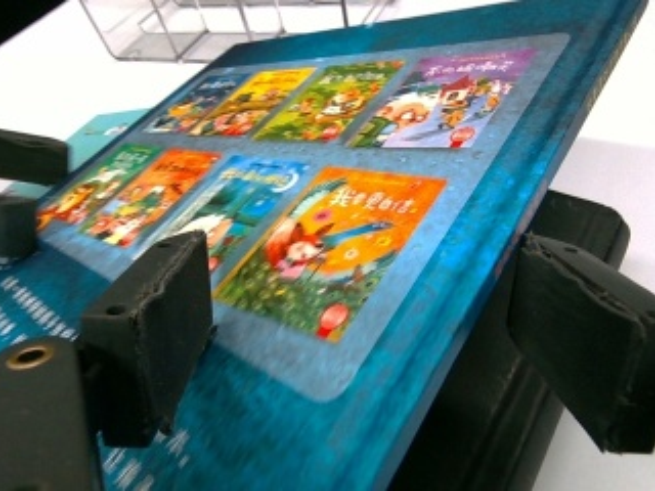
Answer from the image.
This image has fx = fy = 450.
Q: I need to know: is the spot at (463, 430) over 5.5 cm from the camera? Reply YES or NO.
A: YES
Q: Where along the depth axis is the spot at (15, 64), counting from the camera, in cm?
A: approximately 44.2 cm
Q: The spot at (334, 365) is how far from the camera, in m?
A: approximately 0.081 m
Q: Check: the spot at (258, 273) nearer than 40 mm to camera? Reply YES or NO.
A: NO
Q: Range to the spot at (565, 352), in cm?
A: approximately 7.9 cm
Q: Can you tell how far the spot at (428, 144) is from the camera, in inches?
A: approximately 4.9 in
